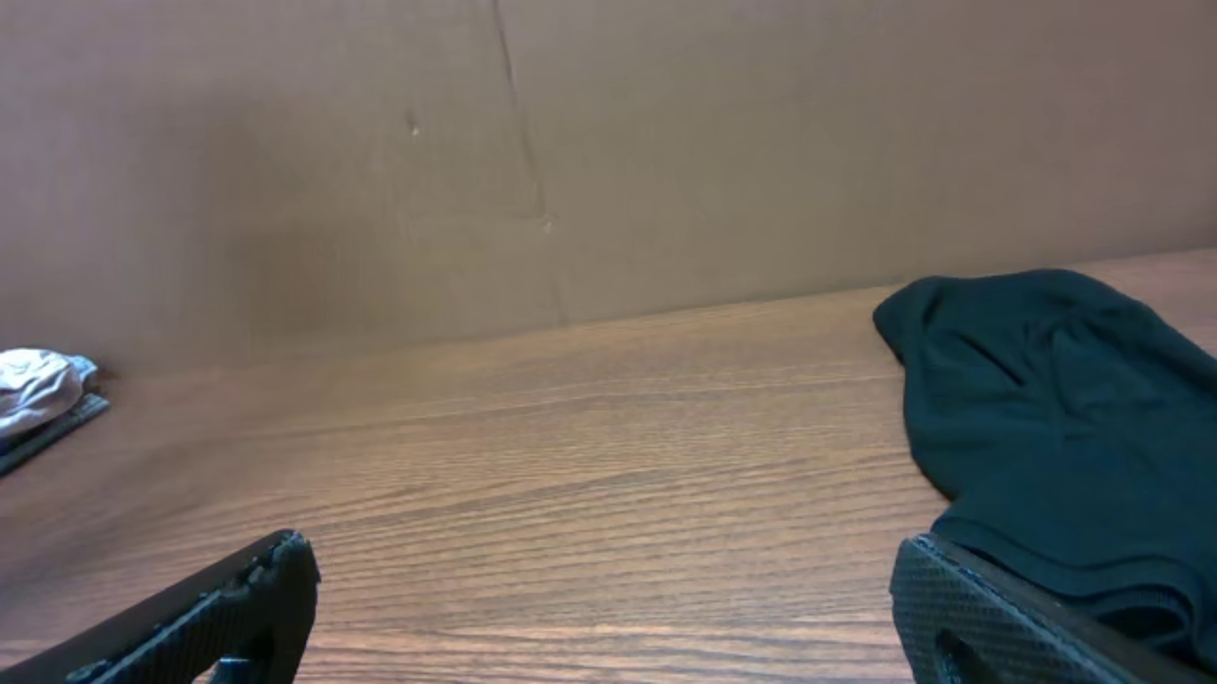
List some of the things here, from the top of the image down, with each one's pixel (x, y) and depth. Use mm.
1. white and gray cloth: [44, 394], 601 mm
2. dark green cloth: [1069, 432], 338 mm

